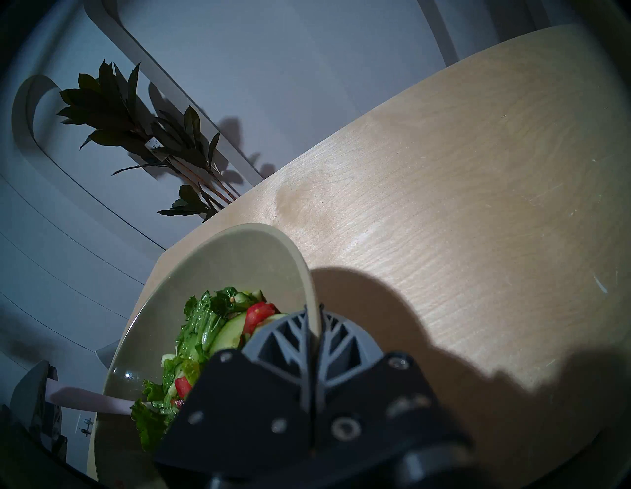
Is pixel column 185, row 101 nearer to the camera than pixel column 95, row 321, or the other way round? pixel column 185, row 101
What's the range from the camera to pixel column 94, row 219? approx. 2.07 m
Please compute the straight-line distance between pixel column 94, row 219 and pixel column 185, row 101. approx. 1.64 m
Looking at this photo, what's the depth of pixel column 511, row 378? approx. 0.11 m
